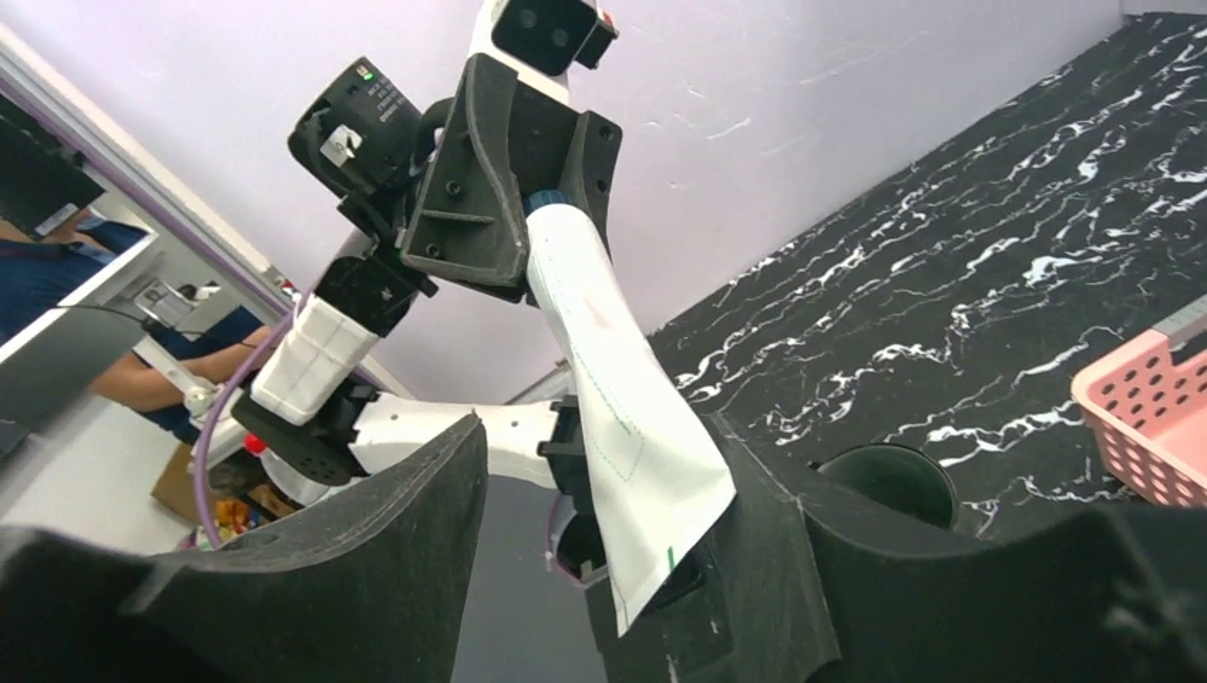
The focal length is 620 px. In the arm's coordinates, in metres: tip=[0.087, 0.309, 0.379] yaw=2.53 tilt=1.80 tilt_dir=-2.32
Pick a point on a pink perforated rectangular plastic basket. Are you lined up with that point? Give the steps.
Pink perforated rectangular plastic basket: pixel (1142, 394)
Spot straight below the gripper: (583, 434)
Error right in the picture ≈ 0.223 m
Error up in the picture ≈ 0.181 m
Picture right, in the arm's axes = (cos(yaw), sin(yaw)) = (cos(2.53), sin(2.53)) = (-0.819, 0.574)
Picture up, in the arm's axes = (-sin(yaw), cos(yaw)) = (-0.574, -0.819)
Move = error right × picture right + error up × picture up = 0.223 × (-0.819, 0.574) + 0.181 × (-0.574, -0.819) = (-0.287, -0.020) m
New position = tip + move = (0.087, 0.309) + (-0.287, -0.020) = (-0.200, 0.289) m
Distance to move = √((-0.287)² + (-0.020)²) = 0.288 m
Lined up (within 0.02 m)? 0.288 ≥ 0.02, so no
